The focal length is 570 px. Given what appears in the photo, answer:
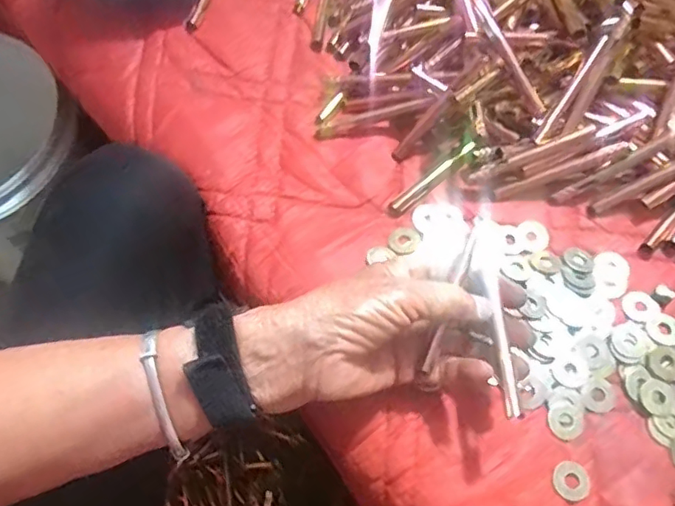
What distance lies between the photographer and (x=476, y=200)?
412 mm

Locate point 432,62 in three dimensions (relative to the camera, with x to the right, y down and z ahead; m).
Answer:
(0.071, -0.143, 0.432)

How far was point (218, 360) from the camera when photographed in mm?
281

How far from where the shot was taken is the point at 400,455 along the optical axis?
13.62 inches

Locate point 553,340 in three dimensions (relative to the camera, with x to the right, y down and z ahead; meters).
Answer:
(0.136, 0.055, 0.371)

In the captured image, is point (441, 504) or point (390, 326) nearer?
point (390, 326)

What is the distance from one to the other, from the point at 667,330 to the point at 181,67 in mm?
398

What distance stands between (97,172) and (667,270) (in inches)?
15.31

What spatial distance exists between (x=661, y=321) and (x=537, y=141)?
142 millimetres

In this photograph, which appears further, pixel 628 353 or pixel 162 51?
pixel 162 51

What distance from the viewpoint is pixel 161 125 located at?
1.408ft

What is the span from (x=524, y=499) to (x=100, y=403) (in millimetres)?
244

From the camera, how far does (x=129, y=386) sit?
28.5cm

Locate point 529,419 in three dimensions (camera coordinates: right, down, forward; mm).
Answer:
(116, 101, 355)

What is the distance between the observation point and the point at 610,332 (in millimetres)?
379

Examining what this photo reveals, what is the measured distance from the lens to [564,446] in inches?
13.89

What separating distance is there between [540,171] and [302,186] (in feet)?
0.553

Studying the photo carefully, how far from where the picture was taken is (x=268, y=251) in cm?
39.2

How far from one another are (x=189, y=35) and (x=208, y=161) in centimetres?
12.8

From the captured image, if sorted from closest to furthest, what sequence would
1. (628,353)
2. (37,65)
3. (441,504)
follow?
(441,504) → (628,353) → (37,65)

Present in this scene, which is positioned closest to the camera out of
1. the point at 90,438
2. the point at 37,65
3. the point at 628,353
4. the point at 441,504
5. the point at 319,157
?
the point at 90,438

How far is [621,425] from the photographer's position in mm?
359

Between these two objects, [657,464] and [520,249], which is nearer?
[657,464]
